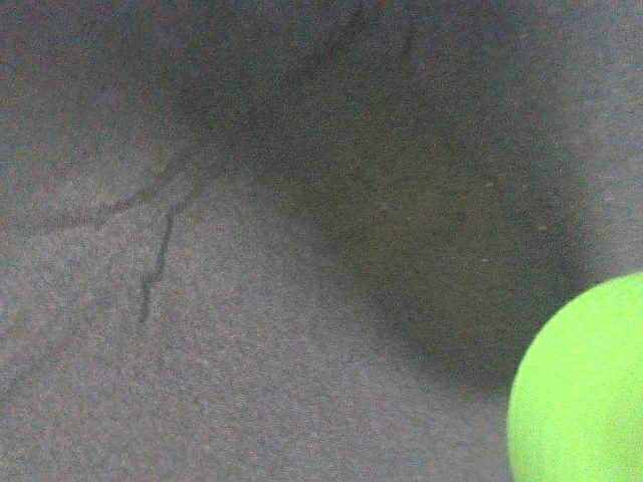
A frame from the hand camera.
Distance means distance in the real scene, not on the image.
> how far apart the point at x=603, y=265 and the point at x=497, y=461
Straight line: 0.058 meters.
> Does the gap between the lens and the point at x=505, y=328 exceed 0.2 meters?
No
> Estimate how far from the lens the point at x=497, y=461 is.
The depth is 0.160 meters.
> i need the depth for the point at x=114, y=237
0.163 meters or so.
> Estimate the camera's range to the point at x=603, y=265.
0.159 meters from the camera.
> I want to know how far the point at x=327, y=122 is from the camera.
The camera is 0.161 meters from the point at x=327, y=122.
